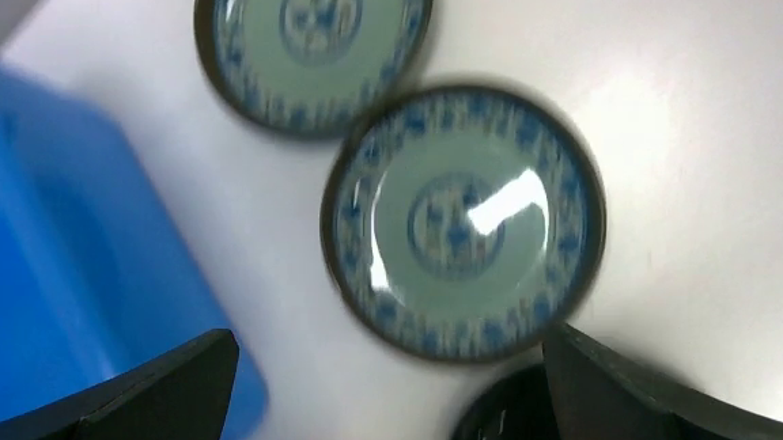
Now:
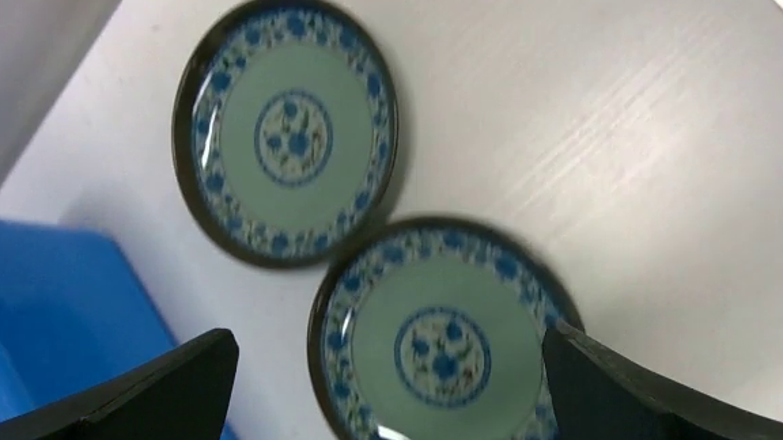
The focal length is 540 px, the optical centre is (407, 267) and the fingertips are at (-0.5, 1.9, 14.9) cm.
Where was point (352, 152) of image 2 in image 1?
[381, 28]
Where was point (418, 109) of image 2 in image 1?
out of view
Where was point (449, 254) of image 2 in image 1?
[472, 120]
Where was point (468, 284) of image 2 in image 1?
[488, 151]
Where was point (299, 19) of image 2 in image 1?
out of view
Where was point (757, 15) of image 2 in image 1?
out of view
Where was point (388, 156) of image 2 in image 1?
[418, 26]
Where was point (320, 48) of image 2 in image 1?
out of view
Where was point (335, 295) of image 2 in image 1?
[352, 164]
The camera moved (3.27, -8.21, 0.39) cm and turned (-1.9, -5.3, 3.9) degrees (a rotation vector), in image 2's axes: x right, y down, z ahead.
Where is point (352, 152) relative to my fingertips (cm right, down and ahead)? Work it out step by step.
Match in image 1: (381, 28)
Lens distortion: small
Corrected for the turn = (381, 28) rotated by (1.9, 5.3, -3.9) degrees = (414, 7)
Disparity in y = 7 − 152 = -145 px
Pixels from centre = 7 − 267 = -260 px
Depth = (focal length × move down − pixels from centre × move ahead) ÷ disparity = (540 × (-8.21) − (-260) × 0.39) ÷ (-145) = (-4433.4 − (-101.4)) ÷ (-145) = -4332 ÷ (-145) = 29.9 cm
Right of the camera = (x − centre x) × depth ÷ focal length = (352 − 407) × 29.9 ÷ 540 = -3.0 cm
Down from the camera = (y − centre y) × depth ÷ focal length = (152 − 267) × 29.9 ÷ 540 = -6.4 cm
From the fingertips = (right, down, depth) − fingertips = (-3.0, -6.4, 29.9) − (-0.5, 1.9, 14.9) = (-2.5, -8.3, 15.0) cm
Between the fingers? no
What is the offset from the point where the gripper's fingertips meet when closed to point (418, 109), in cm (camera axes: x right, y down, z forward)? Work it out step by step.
Match in image 1: out of view, so can't triangulate
Estimated depth ≈ 27.8 cm
Right of the camera = (x − centre x) × depth ÷ focal length = (418 − 407) × 27.8 ÷ 540 = 0.6 cm
Down from the camera = (y − centre y) × depth ÷ focal length = (109 − 267) × 27.8 ÷ 540 = -8.1 cm
From the fingertips = (right, down, depth) − fingertips = (0.6, -8.1, 27.8) − (-0.5, 1.9, 14.9) = (1.1, -10.0, 12.9) cm
Between the fingers? no
